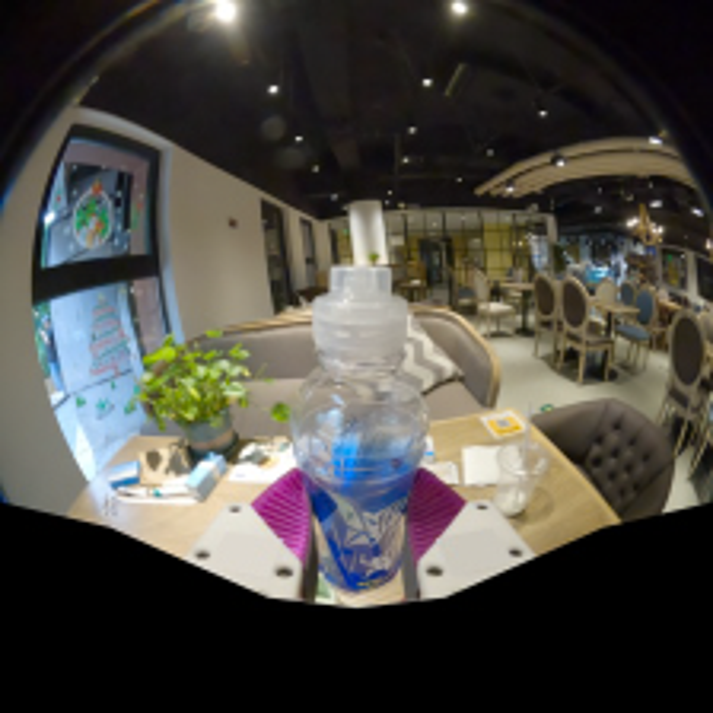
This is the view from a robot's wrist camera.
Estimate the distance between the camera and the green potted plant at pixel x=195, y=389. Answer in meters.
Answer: approximately 0.501 m
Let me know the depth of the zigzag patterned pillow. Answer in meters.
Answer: approximately 1.278 m
